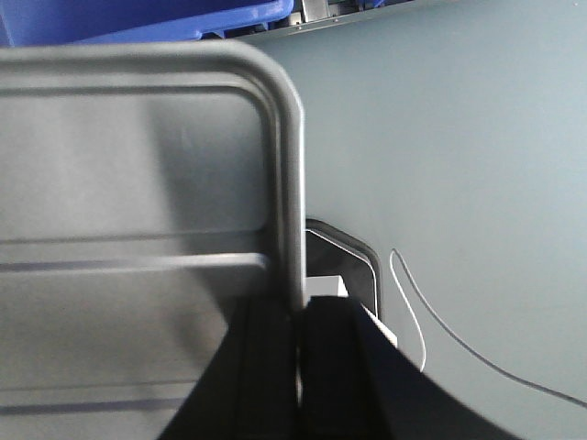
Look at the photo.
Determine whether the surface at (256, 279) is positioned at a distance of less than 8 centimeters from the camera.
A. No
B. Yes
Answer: A.
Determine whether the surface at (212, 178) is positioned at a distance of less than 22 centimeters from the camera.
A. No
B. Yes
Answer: B.
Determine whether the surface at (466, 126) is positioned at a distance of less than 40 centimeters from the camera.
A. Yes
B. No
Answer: B.
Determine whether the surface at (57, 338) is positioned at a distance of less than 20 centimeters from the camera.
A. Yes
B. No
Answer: A.
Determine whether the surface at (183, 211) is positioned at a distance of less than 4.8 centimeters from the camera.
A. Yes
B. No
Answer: B.
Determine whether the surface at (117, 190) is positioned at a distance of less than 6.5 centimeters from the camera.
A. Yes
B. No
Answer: B.
